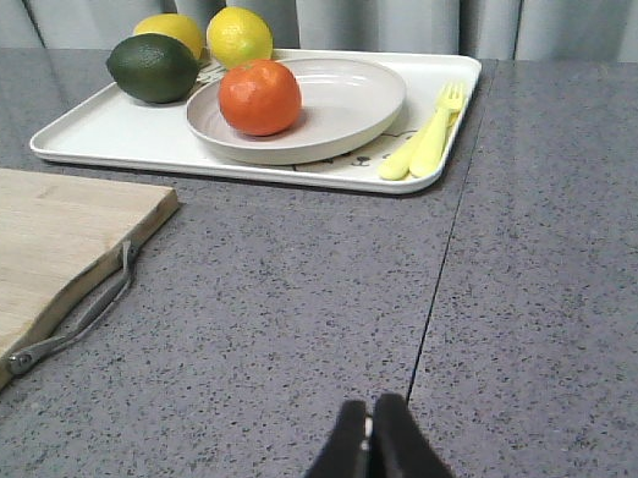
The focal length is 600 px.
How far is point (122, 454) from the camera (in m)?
0.29
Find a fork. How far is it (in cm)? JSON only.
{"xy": [425, 161], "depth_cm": 47.3}
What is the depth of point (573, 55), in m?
0.66
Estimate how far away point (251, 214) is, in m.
0.45
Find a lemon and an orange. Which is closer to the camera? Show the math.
Lemon: at (238, 33), depth ≈ 62.2 cm
Orange: at (259, 97), depth ≈ 50.2 cm
Comparison: 50.2 < 62.2
Closer to the camera: orange
